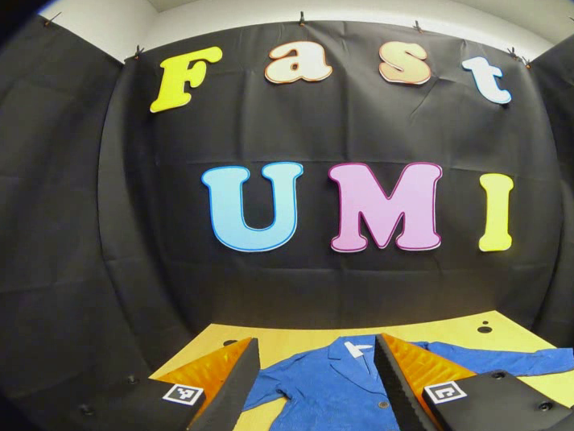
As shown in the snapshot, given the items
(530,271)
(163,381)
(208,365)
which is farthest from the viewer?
(530,271)

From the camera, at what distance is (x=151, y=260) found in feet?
3.010

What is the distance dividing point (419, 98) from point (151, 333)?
1.454 metres

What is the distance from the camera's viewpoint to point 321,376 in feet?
1.747

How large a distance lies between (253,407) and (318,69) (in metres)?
1.148

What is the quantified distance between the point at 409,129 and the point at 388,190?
25.1 cm

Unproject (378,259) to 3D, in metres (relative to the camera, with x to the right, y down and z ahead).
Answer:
(0.298, 0.163, 0.788)

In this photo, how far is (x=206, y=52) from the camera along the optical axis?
33.51 inches

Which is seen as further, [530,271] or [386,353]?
[530,271]

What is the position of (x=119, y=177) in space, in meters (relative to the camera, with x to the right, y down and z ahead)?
(-0.676, -0.180, 0.869)

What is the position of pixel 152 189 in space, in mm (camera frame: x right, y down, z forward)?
(-518, -117, 891)

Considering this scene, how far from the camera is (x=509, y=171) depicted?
0.657 meters

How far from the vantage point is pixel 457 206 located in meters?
0.716

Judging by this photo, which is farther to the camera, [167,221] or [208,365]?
[167,221]

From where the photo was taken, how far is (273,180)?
2.702 feet

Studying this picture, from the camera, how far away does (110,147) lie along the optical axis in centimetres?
83.6

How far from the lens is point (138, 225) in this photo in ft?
2.958

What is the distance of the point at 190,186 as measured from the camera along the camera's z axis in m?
0.870

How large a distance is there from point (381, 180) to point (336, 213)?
7.45 inches

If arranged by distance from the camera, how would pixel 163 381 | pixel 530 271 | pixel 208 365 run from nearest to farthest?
1. pixel 163 381
2. pixel 208 365
3. pixel 530 271

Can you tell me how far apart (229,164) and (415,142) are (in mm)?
620

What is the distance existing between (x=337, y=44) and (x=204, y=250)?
100.5 cm
